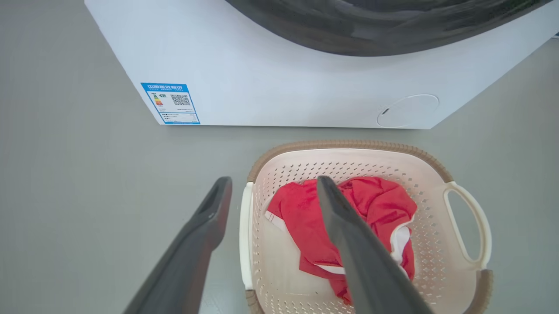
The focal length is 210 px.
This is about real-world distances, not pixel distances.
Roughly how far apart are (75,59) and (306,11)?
2.175 ft

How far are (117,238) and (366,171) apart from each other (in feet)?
1.508

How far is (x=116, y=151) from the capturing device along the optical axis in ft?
1.452

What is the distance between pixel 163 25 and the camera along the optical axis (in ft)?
0.829

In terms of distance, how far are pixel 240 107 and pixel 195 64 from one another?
0.376 feet

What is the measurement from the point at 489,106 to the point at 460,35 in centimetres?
59.2

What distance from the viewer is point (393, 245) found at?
0.306m

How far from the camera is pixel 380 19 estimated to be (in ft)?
0.755

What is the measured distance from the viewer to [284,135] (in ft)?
1.621

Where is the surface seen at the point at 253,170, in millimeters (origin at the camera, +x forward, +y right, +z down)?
(280, -35, 7)

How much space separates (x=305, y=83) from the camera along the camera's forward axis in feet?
1.153

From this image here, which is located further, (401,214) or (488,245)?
(401,214)

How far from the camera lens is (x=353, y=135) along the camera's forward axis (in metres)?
0.511

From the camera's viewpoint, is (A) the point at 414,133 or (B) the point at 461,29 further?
(A) the point at 414,133

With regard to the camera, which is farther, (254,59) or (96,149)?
(96,149)

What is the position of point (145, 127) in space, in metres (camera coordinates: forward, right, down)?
(0.472, -0.302, -0.085)

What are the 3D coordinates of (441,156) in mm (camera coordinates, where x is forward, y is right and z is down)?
(529, 403, -22)

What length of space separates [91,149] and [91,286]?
0.272 meters

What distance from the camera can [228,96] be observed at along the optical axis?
37.7cm

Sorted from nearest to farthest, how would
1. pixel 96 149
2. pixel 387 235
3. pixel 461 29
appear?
pixel 461 29, pixel 387 235, pixel 96 149

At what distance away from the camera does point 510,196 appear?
0.508 m

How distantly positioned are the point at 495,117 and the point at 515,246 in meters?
0.392

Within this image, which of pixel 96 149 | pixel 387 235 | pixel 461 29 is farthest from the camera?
pixel 96 149
